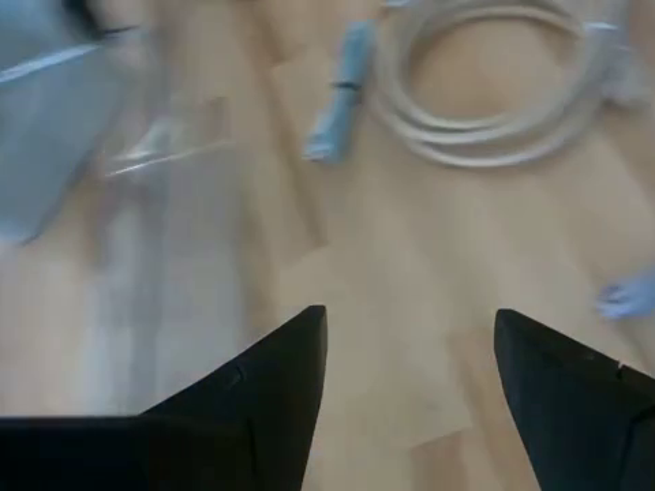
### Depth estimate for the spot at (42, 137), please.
13.7in

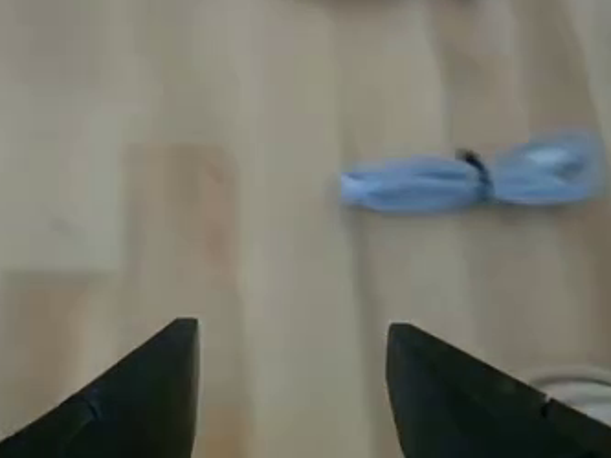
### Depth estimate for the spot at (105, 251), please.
8.5in

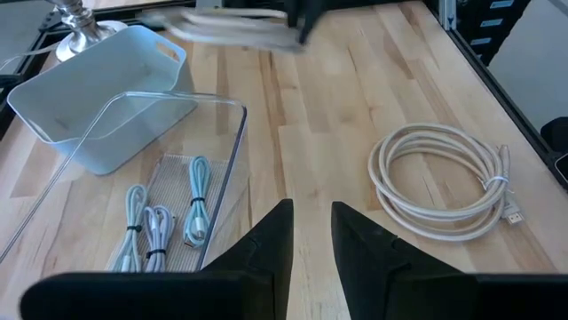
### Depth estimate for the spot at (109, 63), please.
17.1in

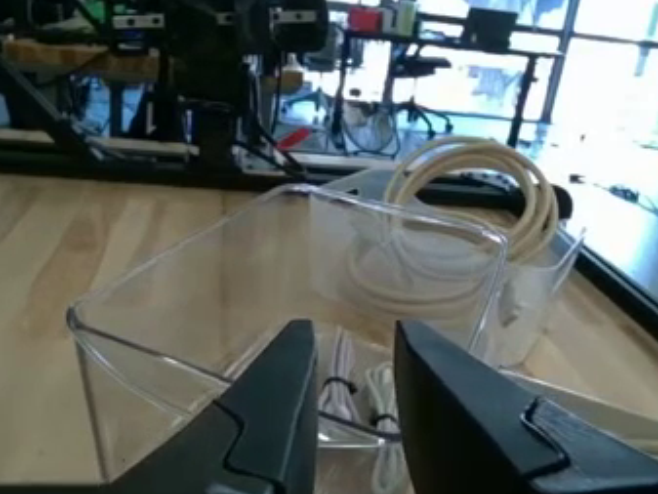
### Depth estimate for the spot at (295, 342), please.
3.9in

